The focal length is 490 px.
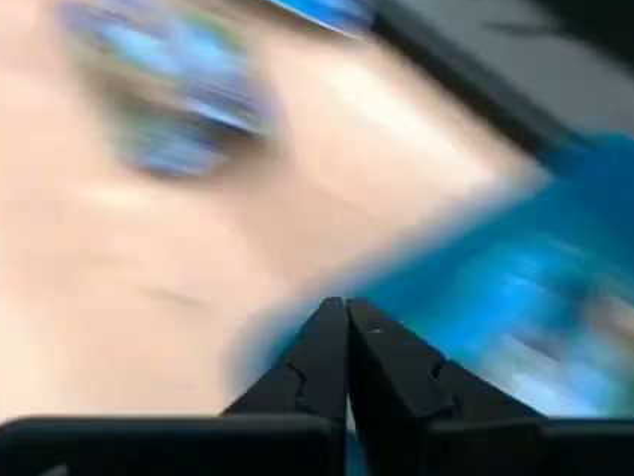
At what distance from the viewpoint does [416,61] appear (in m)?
0.304

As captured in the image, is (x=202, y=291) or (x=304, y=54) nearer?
(x=202, y=291)

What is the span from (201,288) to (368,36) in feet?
0.665

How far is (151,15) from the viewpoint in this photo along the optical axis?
26.5 centimetres

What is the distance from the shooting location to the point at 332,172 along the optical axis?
0.249 meters

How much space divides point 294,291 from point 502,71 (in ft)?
0.603

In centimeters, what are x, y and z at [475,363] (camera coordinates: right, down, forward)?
(6.2, 4.9, 19.4)

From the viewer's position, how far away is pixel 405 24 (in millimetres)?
302

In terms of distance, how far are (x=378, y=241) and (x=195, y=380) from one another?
4.07 inches

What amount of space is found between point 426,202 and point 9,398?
0.198 meters

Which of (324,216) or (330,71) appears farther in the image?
(330,71)

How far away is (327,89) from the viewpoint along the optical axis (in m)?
0.282

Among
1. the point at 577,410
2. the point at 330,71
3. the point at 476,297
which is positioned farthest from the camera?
the point at 330,71

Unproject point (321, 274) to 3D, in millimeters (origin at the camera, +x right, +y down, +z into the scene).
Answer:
(2, 16, 217)

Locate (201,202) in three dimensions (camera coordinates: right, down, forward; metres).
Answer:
(-0.055, -0.017, 0.228)

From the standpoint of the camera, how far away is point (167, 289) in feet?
0.665

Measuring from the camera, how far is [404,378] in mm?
69

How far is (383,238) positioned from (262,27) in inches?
6.43

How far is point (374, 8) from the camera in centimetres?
30.7

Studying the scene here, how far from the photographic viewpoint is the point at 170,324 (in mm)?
195

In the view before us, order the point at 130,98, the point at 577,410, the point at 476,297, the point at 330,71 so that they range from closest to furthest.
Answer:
the point at 577,410, the point at 476,297, the point at 130,98, the point at 330,71

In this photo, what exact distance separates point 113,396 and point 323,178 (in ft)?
0.450

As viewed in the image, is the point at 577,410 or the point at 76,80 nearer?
the point at 577,410
